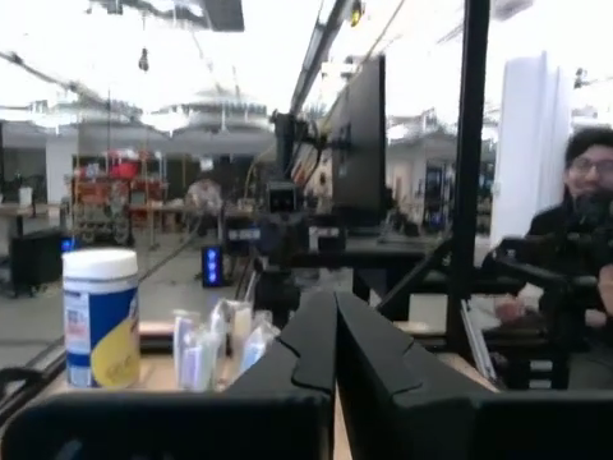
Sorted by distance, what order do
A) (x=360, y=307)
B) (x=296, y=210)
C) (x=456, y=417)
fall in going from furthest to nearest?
(x=296, y=210) > (x=360, y=307) > (x=456, y=417)

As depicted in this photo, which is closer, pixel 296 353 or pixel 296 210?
pixel 296 353

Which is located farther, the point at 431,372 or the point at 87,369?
the point at 87,369

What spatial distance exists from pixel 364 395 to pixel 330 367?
0.01m

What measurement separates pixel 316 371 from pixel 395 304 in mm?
932

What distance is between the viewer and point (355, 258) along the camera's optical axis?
1287 mm

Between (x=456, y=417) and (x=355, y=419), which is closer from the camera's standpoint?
(x=456, y=417)

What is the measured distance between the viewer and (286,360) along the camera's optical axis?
68 mm

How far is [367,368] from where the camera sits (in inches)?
2.88

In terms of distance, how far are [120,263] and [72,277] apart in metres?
0.08

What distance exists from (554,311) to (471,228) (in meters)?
0.35

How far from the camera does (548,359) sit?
3.247 ft

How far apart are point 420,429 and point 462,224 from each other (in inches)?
35.37

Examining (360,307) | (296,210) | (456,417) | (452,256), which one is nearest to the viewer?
(456,417)

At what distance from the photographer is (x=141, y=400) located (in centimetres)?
3.5

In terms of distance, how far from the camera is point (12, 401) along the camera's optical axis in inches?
25.62

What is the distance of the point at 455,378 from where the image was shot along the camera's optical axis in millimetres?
63

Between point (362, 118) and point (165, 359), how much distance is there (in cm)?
99.8

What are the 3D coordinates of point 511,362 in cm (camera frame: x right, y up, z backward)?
(48.4, -31.3, -98.3)

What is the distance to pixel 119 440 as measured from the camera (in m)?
0.04

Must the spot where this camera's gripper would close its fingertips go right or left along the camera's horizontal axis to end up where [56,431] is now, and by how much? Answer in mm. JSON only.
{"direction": "left", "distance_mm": 29}

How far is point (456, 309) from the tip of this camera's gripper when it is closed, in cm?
90.5

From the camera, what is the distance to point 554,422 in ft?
0.12

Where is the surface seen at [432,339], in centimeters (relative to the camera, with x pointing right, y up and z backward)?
(29.4, -25.6, -97.4)

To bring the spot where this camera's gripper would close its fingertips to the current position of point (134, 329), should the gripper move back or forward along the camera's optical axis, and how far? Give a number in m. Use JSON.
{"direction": "forward", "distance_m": 0.643}

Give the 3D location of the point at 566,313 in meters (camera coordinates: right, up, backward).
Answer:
(0.627, -0.202, -1.007)

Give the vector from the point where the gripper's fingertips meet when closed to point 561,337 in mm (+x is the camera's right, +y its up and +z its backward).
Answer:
(603, -239, -889)
